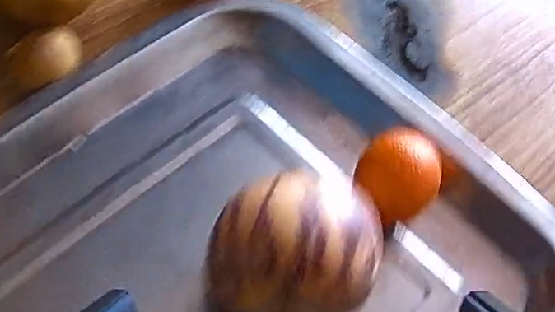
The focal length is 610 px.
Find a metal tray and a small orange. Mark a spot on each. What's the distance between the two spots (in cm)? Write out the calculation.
Metal tray: pixel (102, 185), depth ≈ 22.1 cm
Small orange: pixel (399, 170), depth ≈ 20.9 cm
Offset across the image ≈ 10.8 cm
Depth offset = 22.1 − 20.9 = 1.2 cm
Straight-line distance = √(offset across the image² + depth offset²) = √(10.8² + 1.2²) = 10.9 cm
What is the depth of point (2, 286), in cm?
19.2
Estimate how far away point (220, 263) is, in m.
0.180
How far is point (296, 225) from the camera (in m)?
0.172
